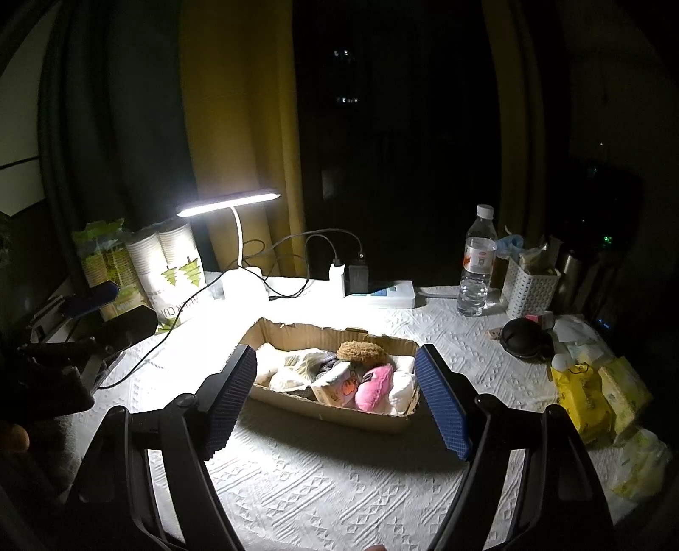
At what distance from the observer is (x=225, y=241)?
2.189 feet

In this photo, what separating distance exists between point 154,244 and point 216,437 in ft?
1.592

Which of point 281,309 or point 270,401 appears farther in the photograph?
point 281,309

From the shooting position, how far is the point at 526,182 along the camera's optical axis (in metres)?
0.747

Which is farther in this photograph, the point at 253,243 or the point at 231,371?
the point at 253,243

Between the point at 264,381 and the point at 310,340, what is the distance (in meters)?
0.100

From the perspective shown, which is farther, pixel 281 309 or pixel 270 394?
pixel 281 309

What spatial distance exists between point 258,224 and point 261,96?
34.2 centimetres

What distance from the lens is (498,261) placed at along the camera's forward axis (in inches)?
22.01

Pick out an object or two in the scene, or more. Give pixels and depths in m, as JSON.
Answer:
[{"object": "pink toy", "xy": [374, 392], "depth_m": 0.306}, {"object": "box", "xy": [323, 413], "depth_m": 0.299}, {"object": "lamp", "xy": [229, 204], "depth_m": 0.350}, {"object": "counter", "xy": [340, 488], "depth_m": 0.237}]

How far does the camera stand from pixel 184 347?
442 millimetres

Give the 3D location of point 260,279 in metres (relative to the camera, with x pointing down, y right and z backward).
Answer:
(0.006, -0.164, -0.552)

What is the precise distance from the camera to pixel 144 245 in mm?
398

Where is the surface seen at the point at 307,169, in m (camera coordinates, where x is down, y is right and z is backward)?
(-0.299, -0.080, -0.677)

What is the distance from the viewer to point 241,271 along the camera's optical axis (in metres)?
0.552

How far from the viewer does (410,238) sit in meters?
0.792

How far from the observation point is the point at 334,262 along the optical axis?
1.748ft

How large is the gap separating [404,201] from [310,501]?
754mm
